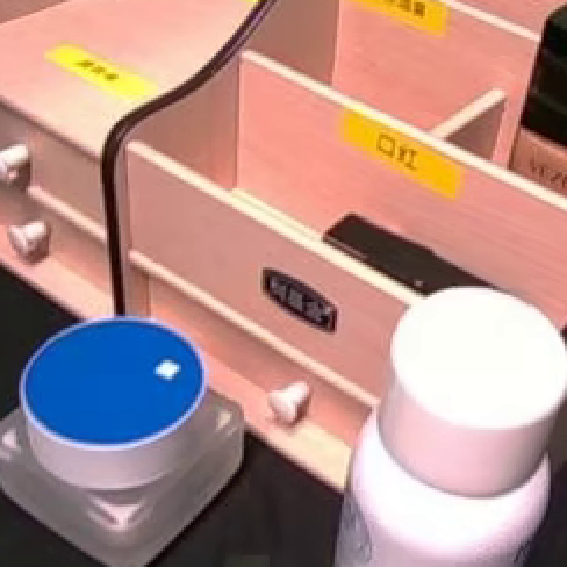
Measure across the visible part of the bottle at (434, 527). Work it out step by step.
Physical size ≈ 3.9 cm
Edge pixels: (344, 497), (524, 557)
Size in the image = √((524 − 344)² + (557 − 497)²) = 190 px
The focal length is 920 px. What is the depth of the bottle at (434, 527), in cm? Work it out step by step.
Depth = focal length × physical size / size in the image = 920 × 3.9 / 190 = 18.9 cm
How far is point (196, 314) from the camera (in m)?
0.339
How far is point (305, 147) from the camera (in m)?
0.338
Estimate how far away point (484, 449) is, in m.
0.166
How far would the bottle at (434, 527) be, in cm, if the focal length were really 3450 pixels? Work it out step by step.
Depth = focal length × physical size / size in the image = 3450 × 3.9 / 190 = 70.8 cm
